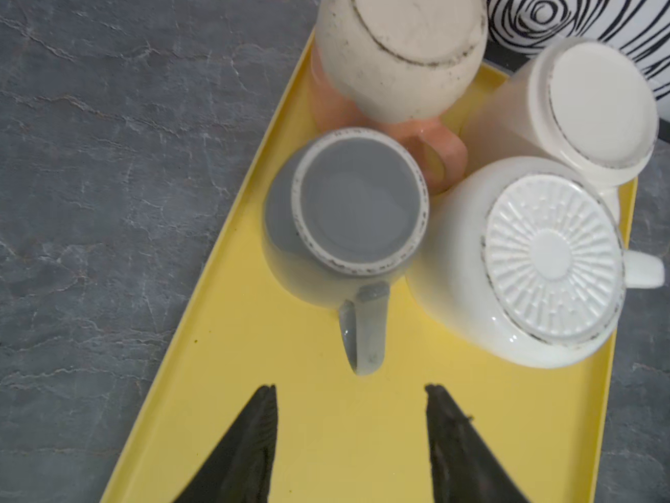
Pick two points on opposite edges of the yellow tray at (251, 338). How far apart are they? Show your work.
Physical size: about 27.1 cm
Edge pixels: (203, 271), (599, 450)
Apparent size = sqrt((599 - 203)^2 + (450 - 271)^2) = 435 px
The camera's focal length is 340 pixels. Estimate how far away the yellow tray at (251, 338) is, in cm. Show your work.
Distance = focal length * physical size / apparent size = 340 * 27.1 / 435 = 21.2 cm
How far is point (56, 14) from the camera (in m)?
0.220
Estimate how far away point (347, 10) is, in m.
0.151
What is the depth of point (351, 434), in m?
0.205
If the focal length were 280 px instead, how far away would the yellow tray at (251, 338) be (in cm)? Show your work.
Distance = focal length * physical size / apparent size = 280 * 27.1 / 435 = 17.4 cm
